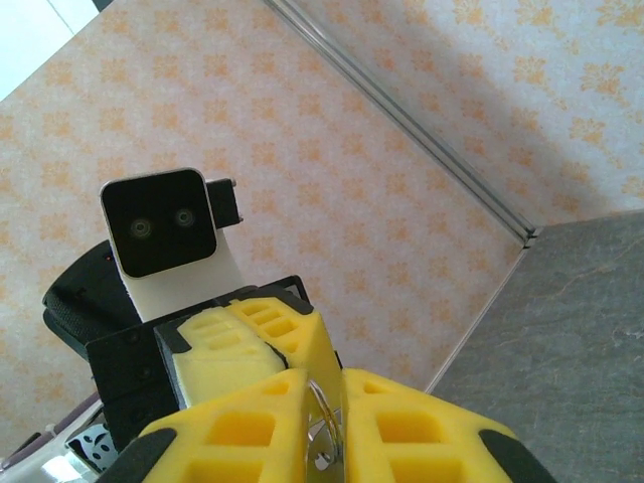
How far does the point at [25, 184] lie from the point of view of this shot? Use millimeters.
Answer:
697 millimeters
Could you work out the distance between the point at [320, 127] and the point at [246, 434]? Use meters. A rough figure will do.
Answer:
0.79 meters
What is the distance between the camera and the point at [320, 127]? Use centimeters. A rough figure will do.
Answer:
81 centimeters
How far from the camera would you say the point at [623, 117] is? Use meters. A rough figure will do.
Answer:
0.52 meters
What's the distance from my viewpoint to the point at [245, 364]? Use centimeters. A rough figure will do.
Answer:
11 centimeters
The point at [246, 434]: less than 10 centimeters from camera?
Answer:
Yes
